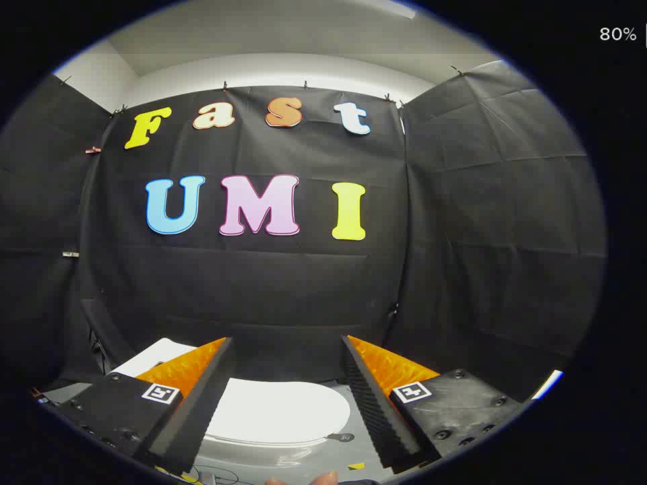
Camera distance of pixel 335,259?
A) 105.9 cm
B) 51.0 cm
A) 105.9 cm

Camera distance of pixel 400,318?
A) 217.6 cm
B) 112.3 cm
B) 112.3 cm

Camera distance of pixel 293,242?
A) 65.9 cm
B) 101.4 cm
B) 101.4 cm

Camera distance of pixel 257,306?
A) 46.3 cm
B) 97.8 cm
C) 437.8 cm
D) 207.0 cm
B) 97.8 cm

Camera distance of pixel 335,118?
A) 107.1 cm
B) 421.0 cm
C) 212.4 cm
A) 107.1 cm

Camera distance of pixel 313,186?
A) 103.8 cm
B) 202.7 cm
A) 103.8 cm

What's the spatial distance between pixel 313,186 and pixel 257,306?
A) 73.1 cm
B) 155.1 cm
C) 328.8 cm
A) 73.1 cm

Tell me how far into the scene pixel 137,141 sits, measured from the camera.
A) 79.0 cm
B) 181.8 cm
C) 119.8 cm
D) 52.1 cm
A) 79.0 cm

